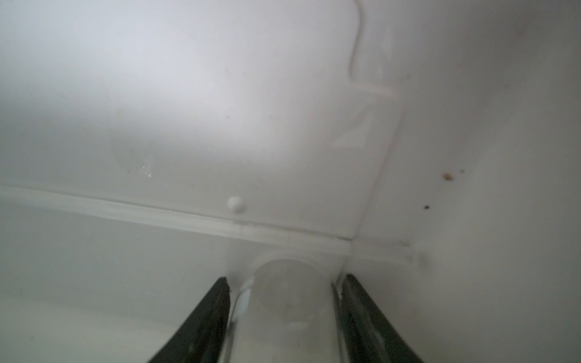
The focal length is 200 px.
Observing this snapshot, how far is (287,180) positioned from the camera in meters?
0.077

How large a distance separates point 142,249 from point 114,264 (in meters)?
0.021

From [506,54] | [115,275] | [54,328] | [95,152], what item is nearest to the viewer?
[506,54]

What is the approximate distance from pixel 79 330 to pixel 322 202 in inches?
6.91

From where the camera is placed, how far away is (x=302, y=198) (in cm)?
8.0

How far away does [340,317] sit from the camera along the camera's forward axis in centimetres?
8.9

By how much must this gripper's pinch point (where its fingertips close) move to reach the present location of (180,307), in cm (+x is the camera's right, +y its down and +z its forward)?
(-5.6, 2.0, 2.1)

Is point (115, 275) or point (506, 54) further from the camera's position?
point (115, 275)

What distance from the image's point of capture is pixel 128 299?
0.379 feet

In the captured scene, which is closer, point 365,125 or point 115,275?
point 365,125

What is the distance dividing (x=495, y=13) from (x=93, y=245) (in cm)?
17.1

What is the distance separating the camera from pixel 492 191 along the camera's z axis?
0.238ft

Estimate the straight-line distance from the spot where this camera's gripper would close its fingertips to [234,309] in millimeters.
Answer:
21

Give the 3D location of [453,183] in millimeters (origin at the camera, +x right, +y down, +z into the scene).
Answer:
(61, 3, 72)

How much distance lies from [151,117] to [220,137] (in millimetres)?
24

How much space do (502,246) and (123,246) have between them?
16.8cm

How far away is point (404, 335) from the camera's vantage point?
0.110 metres

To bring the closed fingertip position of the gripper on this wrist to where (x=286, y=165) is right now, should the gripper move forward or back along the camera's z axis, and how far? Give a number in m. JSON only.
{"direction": "back", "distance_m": 0.020}

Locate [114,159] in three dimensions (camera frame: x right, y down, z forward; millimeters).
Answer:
(-64, -5, 78)

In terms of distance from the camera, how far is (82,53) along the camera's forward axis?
0.207ft

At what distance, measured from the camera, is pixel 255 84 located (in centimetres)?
6.4

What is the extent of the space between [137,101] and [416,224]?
110 millimetres

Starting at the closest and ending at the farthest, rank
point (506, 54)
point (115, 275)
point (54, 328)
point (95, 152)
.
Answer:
point (506, 54) < point (95, 152) < point (115, 275) < point (54, 328)

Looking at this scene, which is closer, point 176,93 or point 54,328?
point 176,93

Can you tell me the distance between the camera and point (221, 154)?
74mm

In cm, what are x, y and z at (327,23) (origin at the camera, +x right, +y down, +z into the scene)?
(1.2, -3.9, 5.6)

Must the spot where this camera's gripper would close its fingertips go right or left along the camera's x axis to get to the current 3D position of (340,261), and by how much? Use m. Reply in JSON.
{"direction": "right", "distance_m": 0.027}
